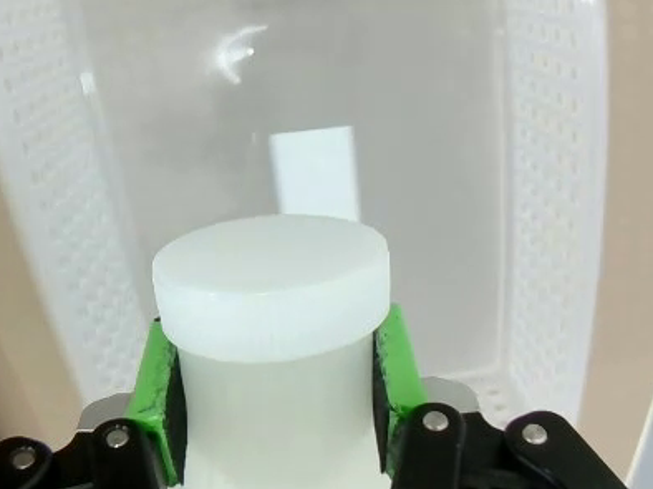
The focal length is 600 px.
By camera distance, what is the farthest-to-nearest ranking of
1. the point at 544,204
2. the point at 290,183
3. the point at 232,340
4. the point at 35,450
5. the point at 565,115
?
the point at 290,183
the point at 544,204
the point at 565,115
the point at 232,340
the point at 35,450

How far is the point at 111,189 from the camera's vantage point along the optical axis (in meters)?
0.269

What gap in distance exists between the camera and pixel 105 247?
26.2cm

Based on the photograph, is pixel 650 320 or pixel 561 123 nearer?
pixel 561 123

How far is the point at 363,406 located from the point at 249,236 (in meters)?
0.050

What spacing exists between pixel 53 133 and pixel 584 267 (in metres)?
0.216

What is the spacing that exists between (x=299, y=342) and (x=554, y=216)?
15.9 centimetres

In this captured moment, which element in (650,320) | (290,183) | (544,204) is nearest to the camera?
(544,204)

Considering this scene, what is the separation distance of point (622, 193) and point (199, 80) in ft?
0.716

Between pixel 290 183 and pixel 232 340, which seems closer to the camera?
pixel 232 340

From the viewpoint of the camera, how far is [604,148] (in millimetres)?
199

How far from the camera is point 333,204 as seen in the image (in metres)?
0.281

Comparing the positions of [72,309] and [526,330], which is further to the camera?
[526,330]

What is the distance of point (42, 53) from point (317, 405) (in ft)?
0.580

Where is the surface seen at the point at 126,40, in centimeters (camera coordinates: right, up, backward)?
(-8.5, 8.8, -24.0)

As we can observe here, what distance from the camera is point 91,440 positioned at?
10.1 cm

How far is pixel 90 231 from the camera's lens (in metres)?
0.247

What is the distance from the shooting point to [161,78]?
9.80 inches

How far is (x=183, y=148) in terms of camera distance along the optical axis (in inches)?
10.38

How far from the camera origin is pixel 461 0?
243 mm

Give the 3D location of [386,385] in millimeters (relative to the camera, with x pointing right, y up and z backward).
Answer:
(13, -29, -120)

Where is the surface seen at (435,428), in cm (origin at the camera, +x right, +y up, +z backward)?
(2.0, -3.3, -10.4)

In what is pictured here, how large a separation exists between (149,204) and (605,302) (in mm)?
253
